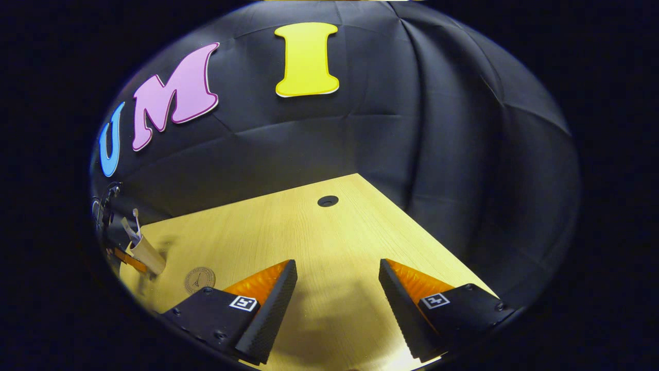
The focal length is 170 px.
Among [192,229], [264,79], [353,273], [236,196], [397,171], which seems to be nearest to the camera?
[353,273]

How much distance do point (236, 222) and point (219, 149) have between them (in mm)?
236

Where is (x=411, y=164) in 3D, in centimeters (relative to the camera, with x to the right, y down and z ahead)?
(28.7, -10.6, 53.2)

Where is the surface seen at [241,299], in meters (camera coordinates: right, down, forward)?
(-0.052, 0.072, 0.066)

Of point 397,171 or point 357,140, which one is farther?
point 397,171

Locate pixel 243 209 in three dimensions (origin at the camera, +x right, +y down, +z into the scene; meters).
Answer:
(-0.255, 0.064, 0.434)

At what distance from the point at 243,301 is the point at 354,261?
200 mm

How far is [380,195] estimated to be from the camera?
16.48 inches

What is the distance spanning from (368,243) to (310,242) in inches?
4.14

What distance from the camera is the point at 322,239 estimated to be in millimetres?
294

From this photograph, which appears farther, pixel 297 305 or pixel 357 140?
pixel 357 140

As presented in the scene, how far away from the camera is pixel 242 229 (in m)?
0.344

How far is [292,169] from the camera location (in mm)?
497

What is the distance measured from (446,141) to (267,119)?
533 mm

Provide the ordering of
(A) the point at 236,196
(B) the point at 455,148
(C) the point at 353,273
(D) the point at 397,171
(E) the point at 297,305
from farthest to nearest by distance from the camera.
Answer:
(D) the point at 397,171
(A) the point at 236,196
(B) the point at 455,148
(C) the point at 353,273
(E) the point at 297,305

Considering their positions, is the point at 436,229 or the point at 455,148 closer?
the point at 455,148

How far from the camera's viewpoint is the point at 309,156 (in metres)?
0.489

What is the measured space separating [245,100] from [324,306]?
0.512 metres

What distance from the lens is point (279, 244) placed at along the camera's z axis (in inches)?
11.38

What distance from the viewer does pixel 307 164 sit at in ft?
1.650

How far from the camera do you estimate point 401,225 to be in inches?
11.77

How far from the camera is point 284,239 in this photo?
0.304m

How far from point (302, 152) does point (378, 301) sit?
45.0 centimetres
